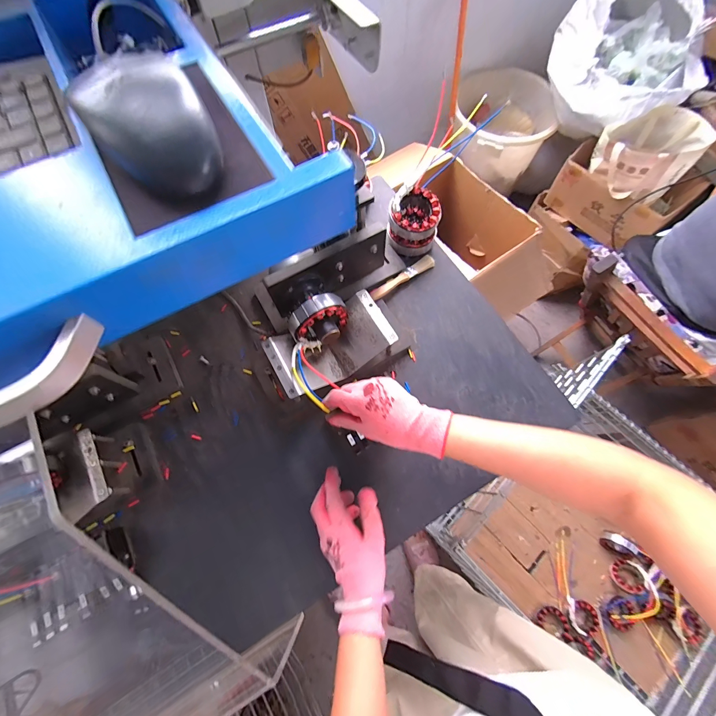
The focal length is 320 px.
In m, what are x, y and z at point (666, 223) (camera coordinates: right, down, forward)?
(0.982, -0.430, 1.032)

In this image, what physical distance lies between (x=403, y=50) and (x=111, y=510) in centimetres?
148.9

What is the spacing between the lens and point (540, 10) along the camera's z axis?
46.98 inches

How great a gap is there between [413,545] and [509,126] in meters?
1.738

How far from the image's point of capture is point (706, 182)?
97.8 cm

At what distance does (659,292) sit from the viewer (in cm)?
83.8

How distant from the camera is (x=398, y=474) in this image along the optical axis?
0.473 m

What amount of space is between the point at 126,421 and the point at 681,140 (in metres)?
1.604

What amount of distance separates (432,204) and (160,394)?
547 mm

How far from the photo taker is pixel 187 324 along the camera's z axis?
1.833 ft

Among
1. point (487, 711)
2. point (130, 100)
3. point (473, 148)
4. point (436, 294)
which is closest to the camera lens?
point (130, 100)

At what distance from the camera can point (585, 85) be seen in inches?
39.71

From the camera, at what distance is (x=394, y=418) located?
361 millimetres

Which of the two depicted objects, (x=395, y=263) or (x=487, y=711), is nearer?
(x=487, y=711)

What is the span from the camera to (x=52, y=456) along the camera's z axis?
16.81 inches

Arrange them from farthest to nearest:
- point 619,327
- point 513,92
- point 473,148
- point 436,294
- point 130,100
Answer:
1. point 513,92
2. point 473,148
3. point 619,327
4. point 436,294
5. point 130,100

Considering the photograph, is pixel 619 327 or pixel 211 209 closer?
pixel 211 209

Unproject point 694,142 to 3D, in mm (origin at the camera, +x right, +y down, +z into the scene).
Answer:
(993, -635, 954)

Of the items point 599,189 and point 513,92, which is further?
point 513,92

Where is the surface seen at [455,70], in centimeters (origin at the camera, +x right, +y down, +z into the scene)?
(33.4, -98.0, 110.4)

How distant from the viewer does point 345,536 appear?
0.394m

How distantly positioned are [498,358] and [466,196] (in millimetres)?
831

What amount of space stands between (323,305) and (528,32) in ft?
5.208
